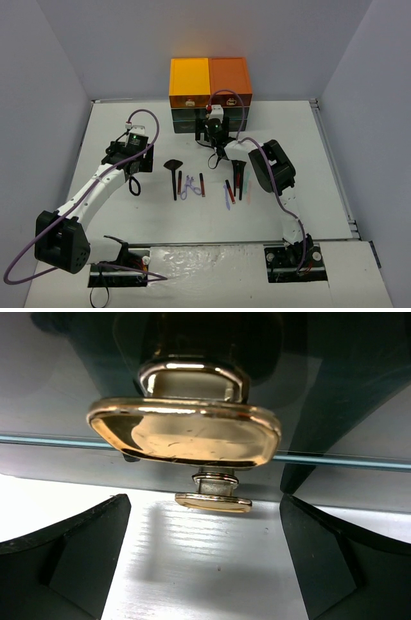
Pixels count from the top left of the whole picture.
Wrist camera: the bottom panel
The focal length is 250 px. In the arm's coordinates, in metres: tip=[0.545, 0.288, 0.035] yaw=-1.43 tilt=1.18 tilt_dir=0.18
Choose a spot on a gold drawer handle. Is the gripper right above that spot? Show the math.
Gold drawer handle: pixel (184, 434)
Where the gripper would land: (203, 500)
Error right in the image ≈ 0.007 m, after correcting for the viewing angle (in raw pixels, the point is left of the landing spot)
Error up in the image ≈ -0.004 m
Image right, in the arm's axes = (cos(yaw), sin(yaw)) = (cos(-1.43), sin(-1.43)) = (0.140, -0.990)
Image up, in the arm's axes = (-sin(yaw), cos(yaw)) = (0.990, 0.140)
Move = error right * image right + error up * image up = 0.007 * (0.140, -0.990) + (-0.004) * (0.990, 0.140) = (-0.003, -0.007) m
Goal = tip + move = (0.545, 0.288) + (-0.003, -0.007) = (0.542, 0.281) m
Length of the move = sqrt((-0.003)^2 + (-0.007)^2) = 0.008 m
Lined up (within 0.02 m)? 0.008 < 0.02, so yes
